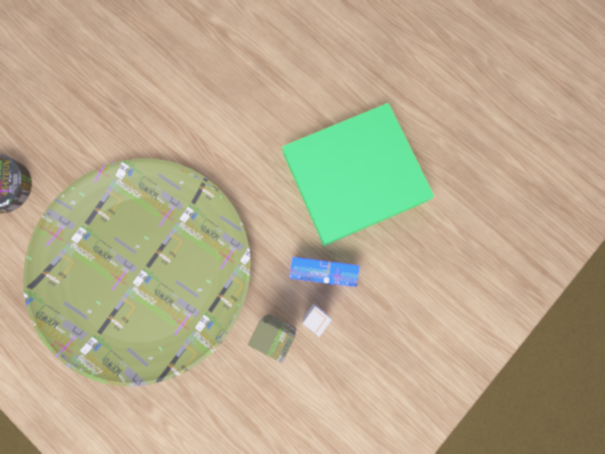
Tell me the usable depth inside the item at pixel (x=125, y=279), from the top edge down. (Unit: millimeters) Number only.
16
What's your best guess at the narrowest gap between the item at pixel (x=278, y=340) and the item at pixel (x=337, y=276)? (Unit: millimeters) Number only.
47
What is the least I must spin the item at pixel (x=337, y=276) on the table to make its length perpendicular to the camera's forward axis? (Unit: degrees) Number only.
7
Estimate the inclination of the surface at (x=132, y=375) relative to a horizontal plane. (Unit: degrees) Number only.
28
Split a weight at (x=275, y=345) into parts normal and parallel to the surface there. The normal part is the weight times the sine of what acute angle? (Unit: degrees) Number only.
90
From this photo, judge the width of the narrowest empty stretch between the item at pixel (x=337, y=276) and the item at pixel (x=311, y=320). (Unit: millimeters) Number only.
25
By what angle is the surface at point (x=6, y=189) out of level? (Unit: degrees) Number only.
0
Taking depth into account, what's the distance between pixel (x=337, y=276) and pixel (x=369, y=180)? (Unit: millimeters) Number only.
115
